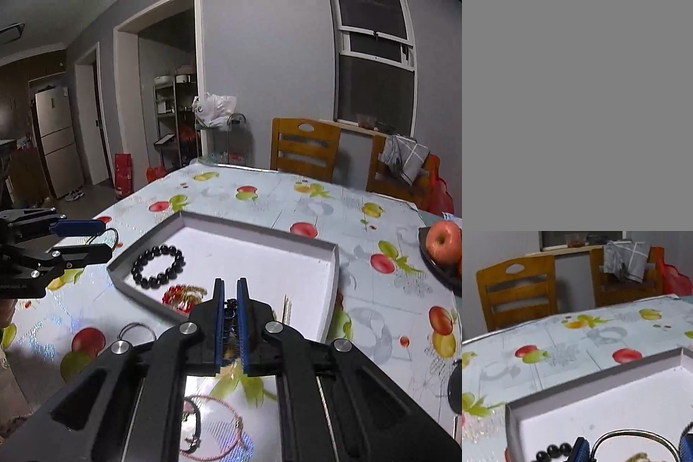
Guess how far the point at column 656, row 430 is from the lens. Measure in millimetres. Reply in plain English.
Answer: The camera sees the point at column 656, row 430 at a depth of 274 millimetres.
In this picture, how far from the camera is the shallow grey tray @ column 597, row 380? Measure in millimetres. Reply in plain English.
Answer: Measured from the camera, the shallow grey tray @ column 597, row 380 is 348 millimetres away.
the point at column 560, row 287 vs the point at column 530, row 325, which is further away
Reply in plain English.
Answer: Between the point at column 560, row 287 and the point at column 530, row 325, the object deeper in the scene is the point at column 560, row 287.
